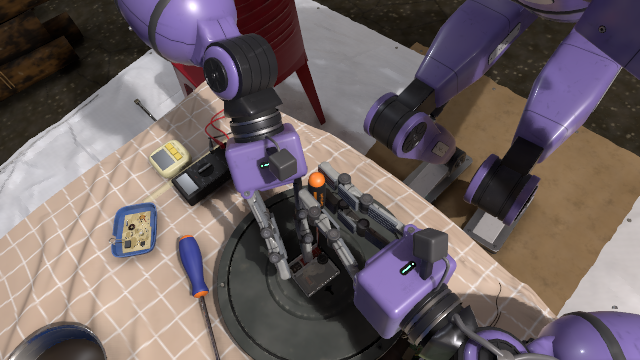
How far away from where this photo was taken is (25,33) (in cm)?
149.8

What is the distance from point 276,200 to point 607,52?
470 mm

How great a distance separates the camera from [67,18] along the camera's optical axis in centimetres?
163.5

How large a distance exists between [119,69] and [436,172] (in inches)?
46.58

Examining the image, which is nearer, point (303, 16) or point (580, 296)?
point (580, 296)

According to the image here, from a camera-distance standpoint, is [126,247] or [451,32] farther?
[451,32]

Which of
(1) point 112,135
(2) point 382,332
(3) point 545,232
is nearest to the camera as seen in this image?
(2) point 382,332

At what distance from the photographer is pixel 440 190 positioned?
47.12 inches

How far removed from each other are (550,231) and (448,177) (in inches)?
11.31

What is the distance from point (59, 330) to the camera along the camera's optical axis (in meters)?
0.61

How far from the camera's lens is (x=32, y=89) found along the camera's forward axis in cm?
159.0

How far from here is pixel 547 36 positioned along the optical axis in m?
1.50

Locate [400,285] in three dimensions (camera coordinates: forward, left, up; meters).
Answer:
(0.418, -0.076, -0.100)

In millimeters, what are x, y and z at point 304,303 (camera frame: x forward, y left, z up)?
(599, 21, -168)

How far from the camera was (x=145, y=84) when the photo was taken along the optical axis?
5.051 ft

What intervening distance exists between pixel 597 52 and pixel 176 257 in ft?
2.49

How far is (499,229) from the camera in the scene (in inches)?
43.72

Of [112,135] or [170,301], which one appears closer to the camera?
[170,301]

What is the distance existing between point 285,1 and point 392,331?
0.77m

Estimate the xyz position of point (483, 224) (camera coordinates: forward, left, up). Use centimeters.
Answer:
(112.4, -41.6, -11.3)

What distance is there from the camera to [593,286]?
41.25 inches

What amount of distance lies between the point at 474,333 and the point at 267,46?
370mm

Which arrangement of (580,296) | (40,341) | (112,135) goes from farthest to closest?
(112,135)
(580,296)
(40,341)
